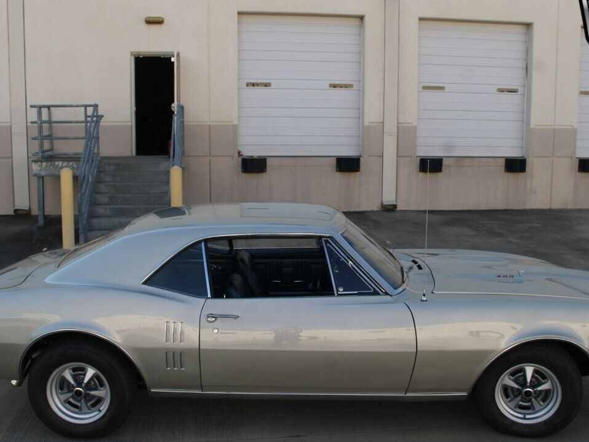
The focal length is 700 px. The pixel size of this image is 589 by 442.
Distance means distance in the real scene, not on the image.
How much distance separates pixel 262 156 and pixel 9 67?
16.8 feet

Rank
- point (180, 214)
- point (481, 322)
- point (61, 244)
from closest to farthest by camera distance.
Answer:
1. point (481, 322)
2. point (180, 214)
3. point (61, 244)

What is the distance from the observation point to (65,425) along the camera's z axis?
4.31 metres

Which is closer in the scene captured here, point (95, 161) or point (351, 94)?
point (95, 161)

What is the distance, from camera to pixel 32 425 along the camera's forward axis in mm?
4602

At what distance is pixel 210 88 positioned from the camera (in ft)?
44.9

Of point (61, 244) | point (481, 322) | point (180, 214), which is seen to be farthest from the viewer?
point (61, 244)

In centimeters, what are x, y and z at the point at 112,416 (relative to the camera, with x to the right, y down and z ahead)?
(-111, 119, 429)

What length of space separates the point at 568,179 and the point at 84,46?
34.1 ft

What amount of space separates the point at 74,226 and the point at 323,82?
5760 millimetres

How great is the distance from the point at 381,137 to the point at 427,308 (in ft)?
33.7

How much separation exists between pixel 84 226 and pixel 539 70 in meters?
9.87

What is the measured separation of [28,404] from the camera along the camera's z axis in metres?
4.93

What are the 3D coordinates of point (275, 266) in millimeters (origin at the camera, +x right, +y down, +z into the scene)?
(-137, 335, 5150)

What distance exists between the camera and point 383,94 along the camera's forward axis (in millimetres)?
14176

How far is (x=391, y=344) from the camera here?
420cm

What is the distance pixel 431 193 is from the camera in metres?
14.5

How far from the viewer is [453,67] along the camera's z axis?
47.9 feet

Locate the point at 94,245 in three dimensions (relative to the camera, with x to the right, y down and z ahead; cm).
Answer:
(-138, 17, 483)

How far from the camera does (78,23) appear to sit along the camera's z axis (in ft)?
43.6

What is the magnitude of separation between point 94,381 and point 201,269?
0.94 meters

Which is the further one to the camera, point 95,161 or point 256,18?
point 256,18
